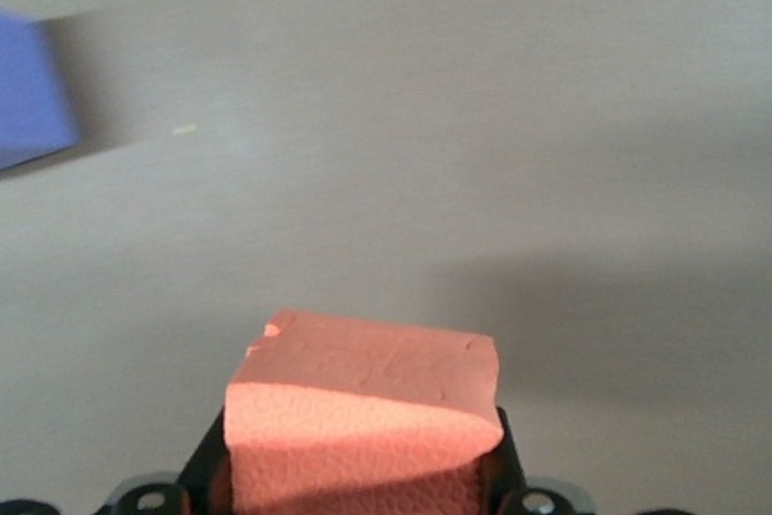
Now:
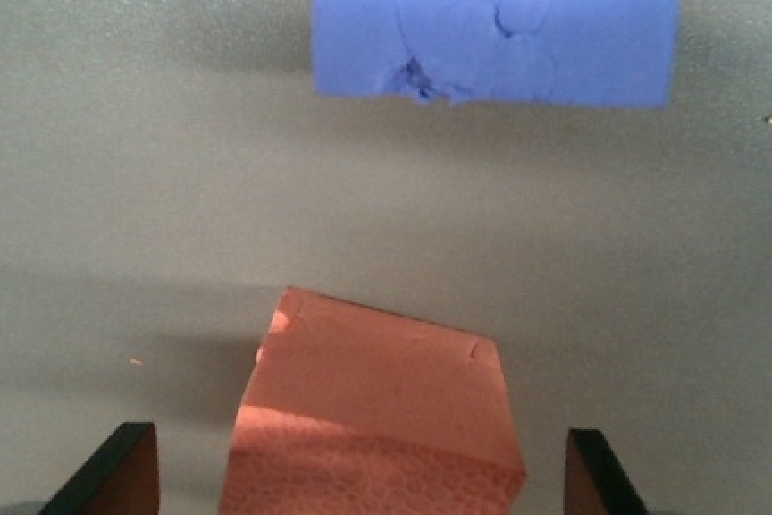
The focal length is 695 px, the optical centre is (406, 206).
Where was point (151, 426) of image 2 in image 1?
on the gripper
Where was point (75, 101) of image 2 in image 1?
out of view
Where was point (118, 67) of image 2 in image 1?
out of view
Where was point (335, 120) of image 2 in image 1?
out of view
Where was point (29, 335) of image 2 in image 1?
out of view
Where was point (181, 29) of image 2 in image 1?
out of view
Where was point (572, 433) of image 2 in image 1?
on the gripper
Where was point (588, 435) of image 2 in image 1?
on the gripper
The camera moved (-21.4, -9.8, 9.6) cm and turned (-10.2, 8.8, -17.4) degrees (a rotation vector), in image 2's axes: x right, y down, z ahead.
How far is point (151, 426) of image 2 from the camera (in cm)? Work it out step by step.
In image 1: it moves with the camera, so can't triangulate
Estimated depth ≈ 14.8 cm
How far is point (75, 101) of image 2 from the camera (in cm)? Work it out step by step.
In image 1: out of view, so can't triangulate
Estimated depth ≈ 17.5 cm
